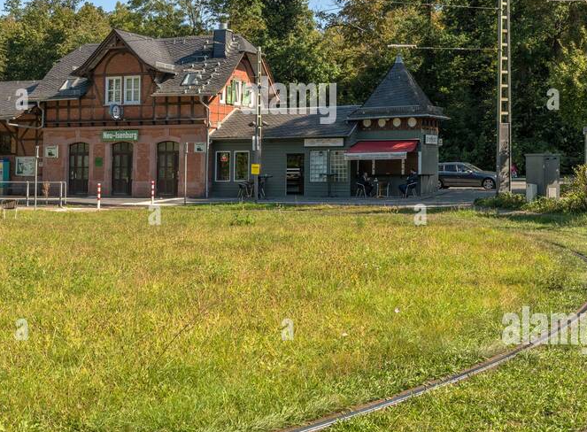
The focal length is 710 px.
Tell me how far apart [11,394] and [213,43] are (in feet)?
129

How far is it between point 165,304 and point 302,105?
41.4 m

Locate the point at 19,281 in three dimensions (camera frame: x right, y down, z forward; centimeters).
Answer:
(-416, 98, 1093)

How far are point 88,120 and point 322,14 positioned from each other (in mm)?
23914

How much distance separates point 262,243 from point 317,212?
35.6ft

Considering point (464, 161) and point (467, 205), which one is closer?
point (467, 205)

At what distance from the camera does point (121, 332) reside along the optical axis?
7503 millimetres

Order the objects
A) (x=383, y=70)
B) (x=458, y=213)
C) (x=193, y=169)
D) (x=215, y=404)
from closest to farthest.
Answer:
(x=215, y=404) → (x=458, y=213) → (x=193, y=169) → (x=383, y=70)

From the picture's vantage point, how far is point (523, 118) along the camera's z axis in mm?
47642

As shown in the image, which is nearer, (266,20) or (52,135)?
(52,135)

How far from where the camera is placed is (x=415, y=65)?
49.3m

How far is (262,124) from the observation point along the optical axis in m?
40.9

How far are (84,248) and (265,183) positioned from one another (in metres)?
24.4

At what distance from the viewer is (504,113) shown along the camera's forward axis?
28.7m

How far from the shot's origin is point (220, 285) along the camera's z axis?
10413 mm

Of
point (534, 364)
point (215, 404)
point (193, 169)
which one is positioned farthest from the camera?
point (193, 169)

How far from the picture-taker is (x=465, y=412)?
17.4 feet

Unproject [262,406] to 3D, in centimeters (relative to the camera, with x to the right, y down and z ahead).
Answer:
(-23, 138, 537)

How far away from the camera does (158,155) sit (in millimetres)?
41114

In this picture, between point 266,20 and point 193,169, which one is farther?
point 266,20

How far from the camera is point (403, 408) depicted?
537cm

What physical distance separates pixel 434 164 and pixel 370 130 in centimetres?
396

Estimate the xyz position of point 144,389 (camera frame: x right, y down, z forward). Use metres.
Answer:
(-1.16, 1.34, 5.73)
